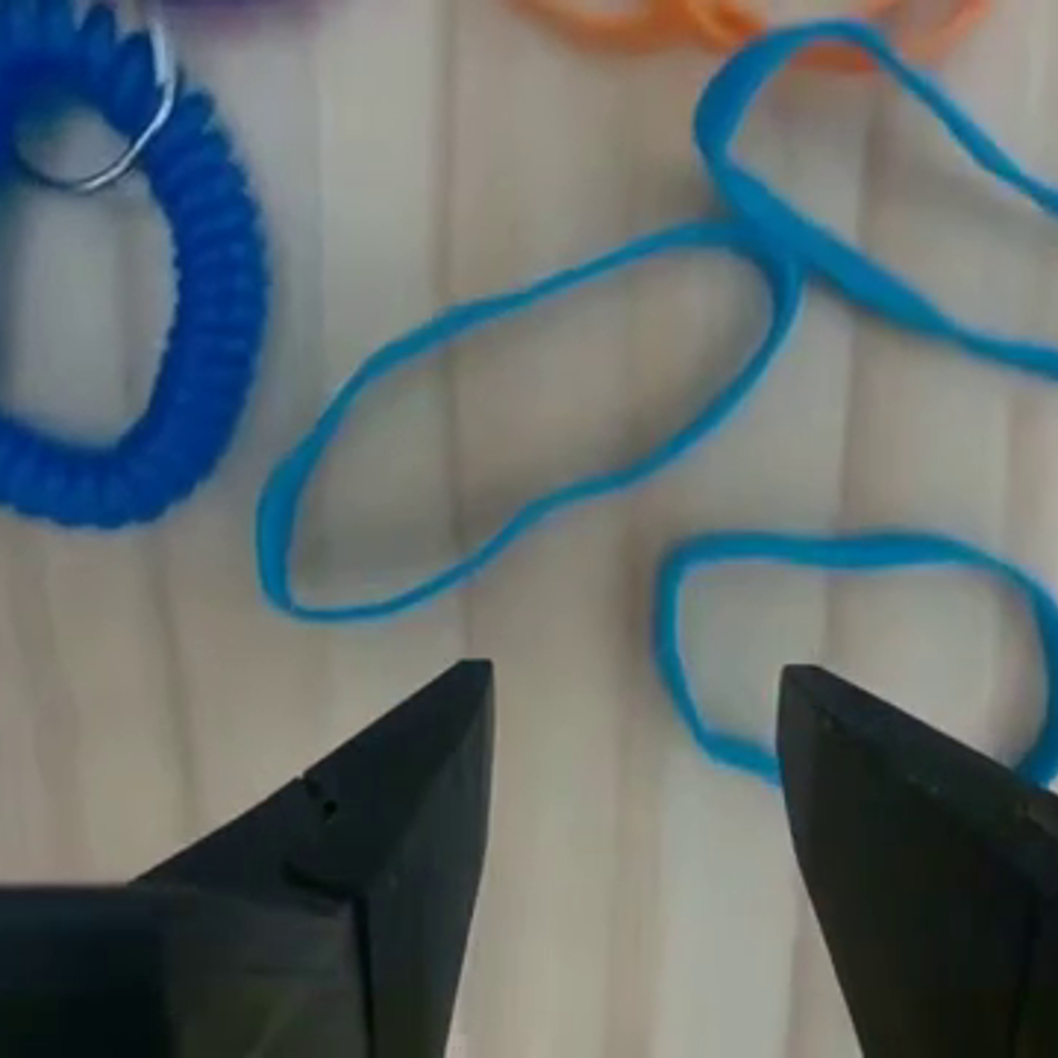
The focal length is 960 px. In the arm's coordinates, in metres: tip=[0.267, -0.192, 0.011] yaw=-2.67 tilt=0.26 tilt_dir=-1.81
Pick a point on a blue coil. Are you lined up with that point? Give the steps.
Blue coil: pixel (22, 45)
Going straight down, the gripper lands at: (614, 641)
Offset right in the picture ≈ -0.067 m
Offset up in the picture ≈ 0.070 m
Picture right, in the arm's axes = (cos(yaw), sin(yaw)) = (cos(-2.67), sin(-2.67)) = (-0.891, -0.454)
Picture up, in the arm's axes = (-sin(yaw), cos(yaw)) = (0.454, -0.891)
Move = offset right × picture right + offset up × picture up = -0.067 × (-0.891, -0.454) + 0.070 × (0.454, -0.891) = (0.091, -0.032) m
Goal = tip + move = (0.267, -0.192) + (0.091, -0.032) = (0.358, -0.224) m
Length of the move = √(0.091² + (-0.032)²) = 0.096 m
Lined up (within 0.02 m)? 0.096 ≥ 0.02, so no
